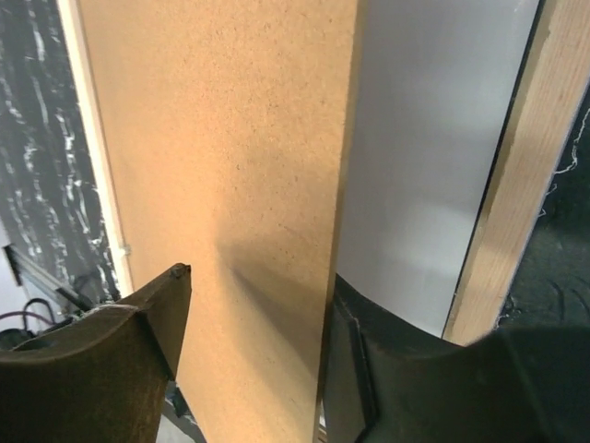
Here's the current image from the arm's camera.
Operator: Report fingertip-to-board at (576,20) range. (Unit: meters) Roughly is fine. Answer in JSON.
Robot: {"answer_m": 0.14}
